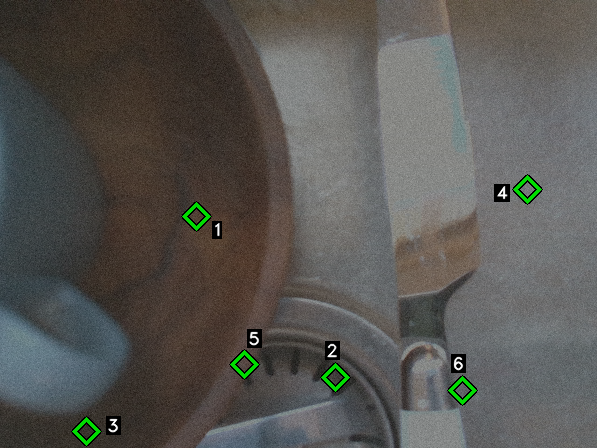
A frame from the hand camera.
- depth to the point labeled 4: 20 cm
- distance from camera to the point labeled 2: 19 cm
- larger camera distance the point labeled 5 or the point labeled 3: the point labeled 3
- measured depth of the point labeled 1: 18 cm
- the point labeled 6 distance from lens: 19 cm
